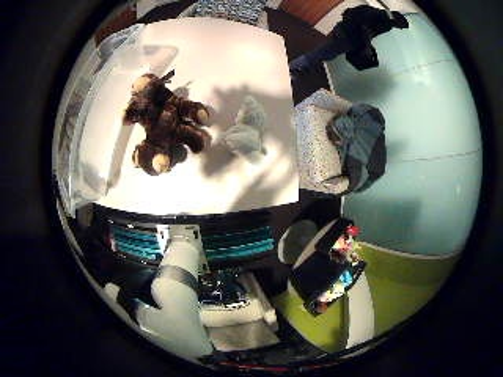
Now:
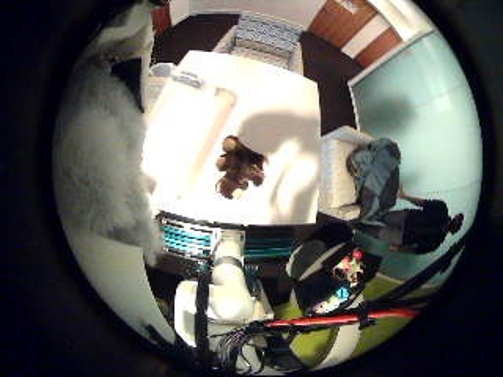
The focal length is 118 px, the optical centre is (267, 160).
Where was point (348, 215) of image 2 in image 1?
[335, 189]
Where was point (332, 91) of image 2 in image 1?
[306, 66]
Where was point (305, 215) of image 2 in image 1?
[283, 192]
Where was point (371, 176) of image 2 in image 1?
[356, 144]
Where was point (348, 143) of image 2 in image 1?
[325, 110]
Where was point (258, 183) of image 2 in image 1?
[197, 145]
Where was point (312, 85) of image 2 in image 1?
[276, 37]
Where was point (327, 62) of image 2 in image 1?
[299, 37]
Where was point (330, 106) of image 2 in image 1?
[304, 78]
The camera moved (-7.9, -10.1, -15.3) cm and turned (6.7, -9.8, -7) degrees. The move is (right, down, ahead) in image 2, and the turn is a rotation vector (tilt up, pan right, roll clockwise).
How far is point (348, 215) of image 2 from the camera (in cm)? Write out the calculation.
Match in image 1: (335, 189)
Lens distortion: too large to triangulate
Estimated depth ≈ 77.7 cm
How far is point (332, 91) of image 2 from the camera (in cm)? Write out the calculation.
Match in image 1: (306, 66)
Lens distortion: too large to triangulate
Estimated depth ≈ 189.6 cm
